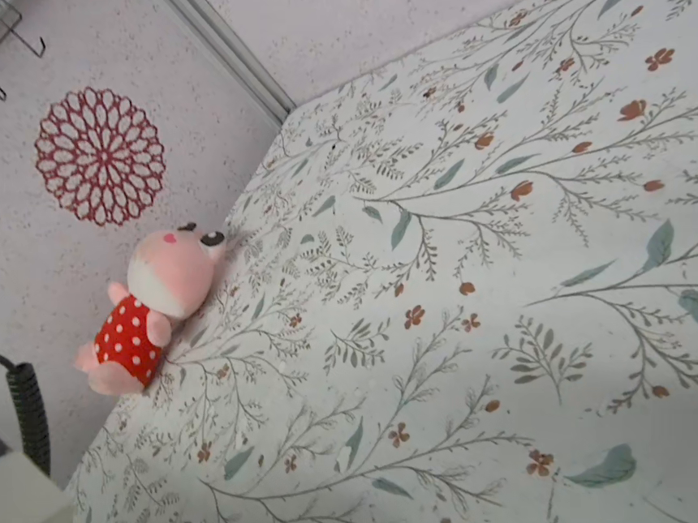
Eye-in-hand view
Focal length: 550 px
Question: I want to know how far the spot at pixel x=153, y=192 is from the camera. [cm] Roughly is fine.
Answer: 73 cm.

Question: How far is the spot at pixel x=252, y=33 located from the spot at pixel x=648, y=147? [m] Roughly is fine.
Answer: 0.59 m.

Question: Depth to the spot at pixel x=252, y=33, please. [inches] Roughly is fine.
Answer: 30 in.

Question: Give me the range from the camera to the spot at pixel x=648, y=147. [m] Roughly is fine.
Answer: 0.33 m.

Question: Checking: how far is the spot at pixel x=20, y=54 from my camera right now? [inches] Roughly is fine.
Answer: 24 in.

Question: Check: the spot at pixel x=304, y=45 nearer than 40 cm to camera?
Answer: No.

